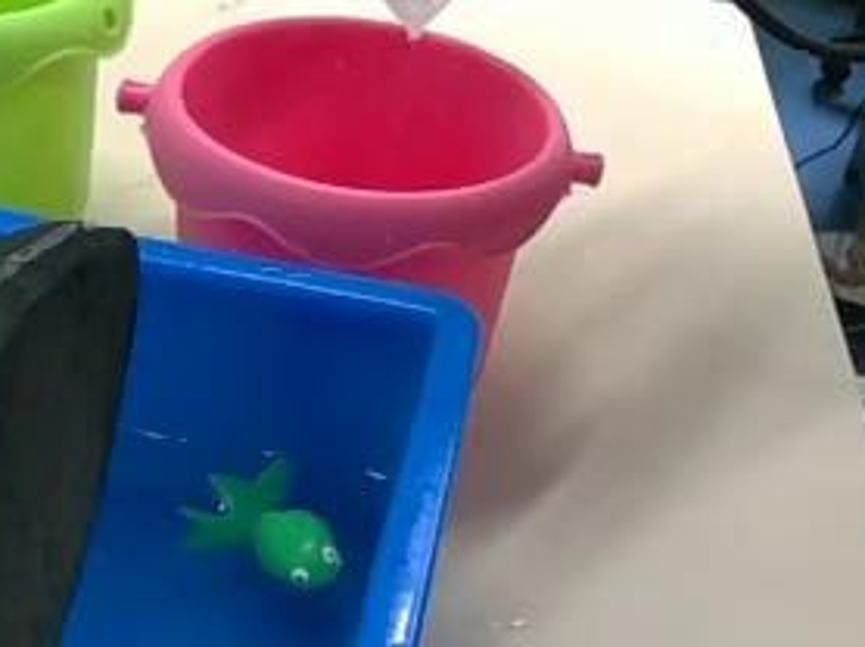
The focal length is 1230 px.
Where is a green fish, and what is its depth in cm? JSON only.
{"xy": [294, 542], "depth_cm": 29.4}
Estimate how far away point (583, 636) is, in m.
0.31
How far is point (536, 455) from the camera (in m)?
0.37
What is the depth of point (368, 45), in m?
0.40
